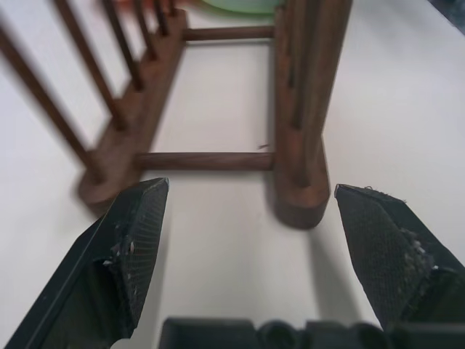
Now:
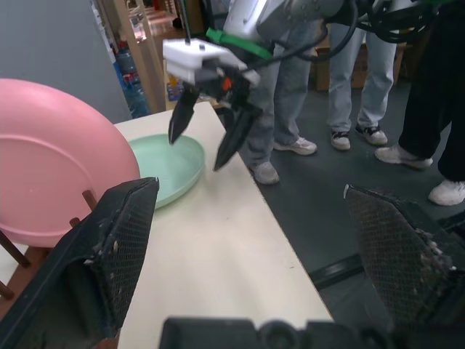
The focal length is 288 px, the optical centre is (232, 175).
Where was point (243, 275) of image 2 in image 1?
[412, 94]
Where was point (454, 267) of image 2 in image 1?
on the gripper
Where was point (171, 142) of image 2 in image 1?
out of view
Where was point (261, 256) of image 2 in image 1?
[441, 77]
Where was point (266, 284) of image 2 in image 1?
[453, 109]
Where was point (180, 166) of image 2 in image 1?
out of view
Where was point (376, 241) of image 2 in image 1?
on the gripper
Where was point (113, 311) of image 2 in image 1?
on the gripper
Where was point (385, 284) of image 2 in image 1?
on the gripper
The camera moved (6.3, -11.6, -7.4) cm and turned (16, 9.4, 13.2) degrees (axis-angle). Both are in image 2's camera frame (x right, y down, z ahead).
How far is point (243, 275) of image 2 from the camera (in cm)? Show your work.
Same point in image 1: (412, 94)
Lens distortion: small
With the camera's turn undone = (412, 94) rotated by (-16, -9.4, -13.2) degrees = (334, 150)
Disparity in y = 150 - 275 = -125 px
Pixels from centre = 150 - 175 = -25 px
Depth = (focal length * move down - pixels from centre * move ahead) / disparity = (288 * (-11.6) - (-25) * (-7.4)) / (-125) = (-3340.8 - 185) / (-125) = -3525.8 / (-125) = 28.2 cm
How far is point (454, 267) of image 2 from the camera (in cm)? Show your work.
Same point in image 1: it moves with the camera, so can't triangulate
Depth by eye ~ 5.8 cm
